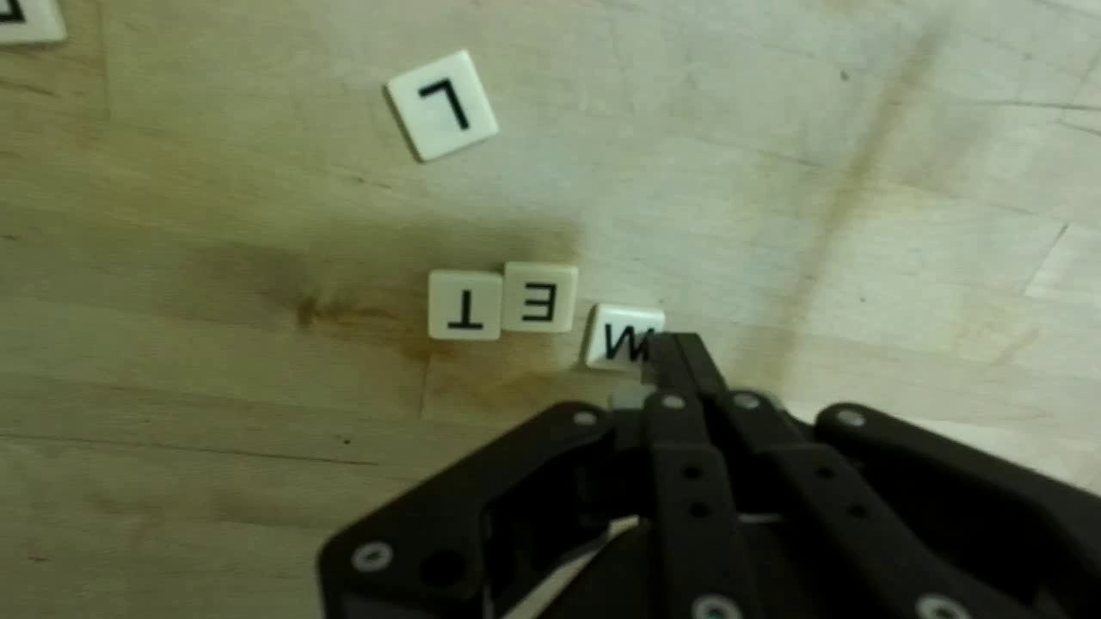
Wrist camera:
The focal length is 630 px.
Input: Verify: width of the partly hidden tile at 464,291 > 0.03 metres?
Output: no
Input: The partly hidden tile at 464,291 — depth?
Output: Depth: 0.159 metres.
